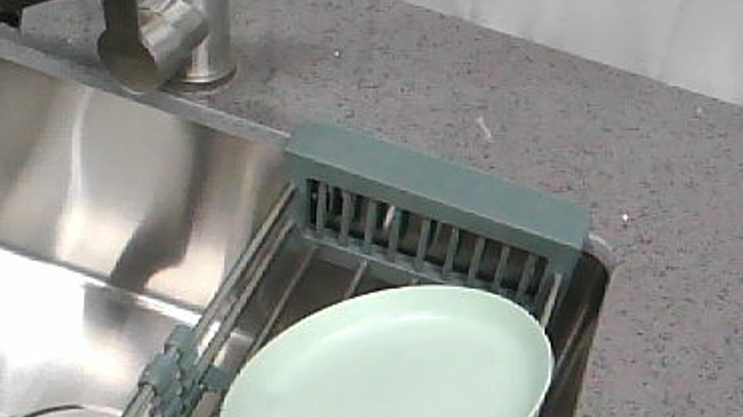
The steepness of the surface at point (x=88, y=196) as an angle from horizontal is 87 deg.
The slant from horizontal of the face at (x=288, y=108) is 0 deg.
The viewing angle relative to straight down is 46 deg.
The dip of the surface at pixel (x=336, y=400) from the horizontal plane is 21 deg.
